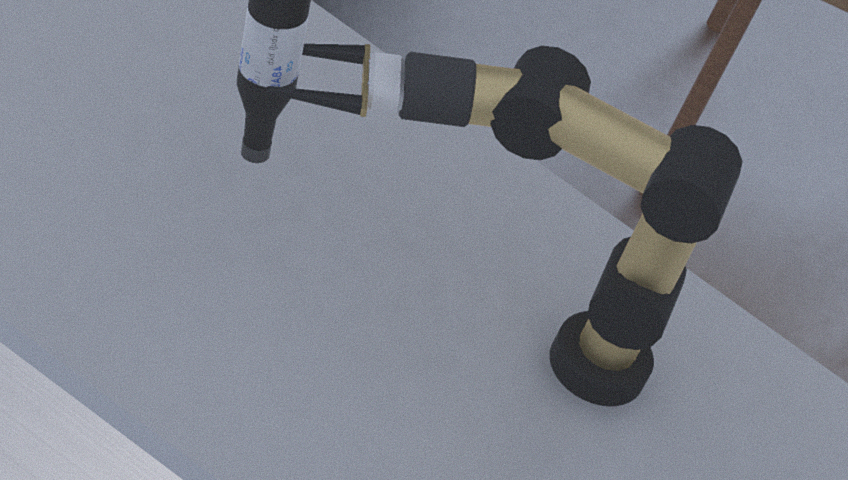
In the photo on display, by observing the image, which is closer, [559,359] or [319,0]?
[559,359]

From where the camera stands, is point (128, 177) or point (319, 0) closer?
point (128, 177)

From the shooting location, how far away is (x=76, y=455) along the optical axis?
104.21 inches

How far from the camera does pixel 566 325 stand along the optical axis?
11.654 feet

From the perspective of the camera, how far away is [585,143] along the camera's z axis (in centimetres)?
341.2

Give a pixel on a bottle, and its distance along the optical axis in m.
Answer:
(268,67), 3.414 m

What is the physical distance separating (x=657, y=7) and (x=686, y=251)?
5.130 ft

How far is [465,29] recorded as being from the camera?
4.777m

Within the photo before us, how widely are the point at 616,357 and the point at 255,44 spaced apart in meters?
0.487

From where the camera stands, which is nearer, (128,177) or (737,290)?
(128,177)

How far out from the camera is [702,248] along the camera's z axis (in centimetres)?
463.6

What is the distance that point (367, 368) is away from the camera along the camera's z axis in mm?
3478

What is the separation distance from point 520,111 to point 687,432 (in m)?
0.385

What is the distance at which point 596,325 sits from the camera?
11.400 ft

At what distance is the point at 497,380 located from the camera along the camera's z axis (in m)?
3.521

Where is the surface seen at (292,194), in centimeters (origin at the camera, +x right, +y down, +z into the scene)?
(-13.6, -4.7, 360.5)

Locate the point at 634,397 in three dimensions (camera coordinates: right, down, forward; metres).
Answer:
(0.214, 0.160, 3.552)

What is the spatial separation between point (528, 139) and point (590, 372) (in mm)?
250
